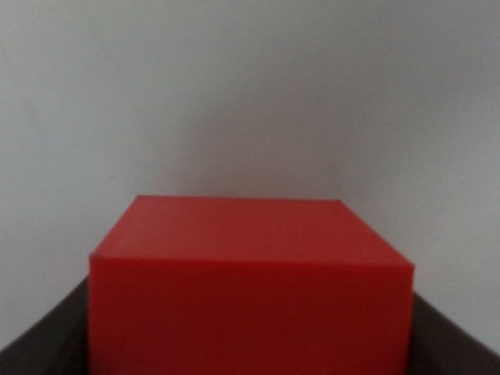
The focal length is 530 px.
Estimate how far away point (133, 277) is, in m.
0.091
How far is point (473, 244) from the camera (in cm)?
15.3
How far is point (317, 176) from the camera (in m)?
0.149
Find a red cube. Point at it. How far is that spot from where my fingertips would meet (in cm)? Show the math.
Where the fingertips would meet: pixel (236, 311), depth: about 11.9 cm
Red cube: pixel (250, 295), depth: about 9.1 cm
Ahead = object depth - fingertip depth = 9.1 - 11.9 = -2.8 cm
Right of the fingertips: about 0.1 cm
Down from the fingertips: about -1.0 cm
Total distance = sqrt(ahead^2 + right^2 + down^2) = sqrt((-2.8)^2 + 0.1^2 + (-1.0)^2) = 3.0 cm
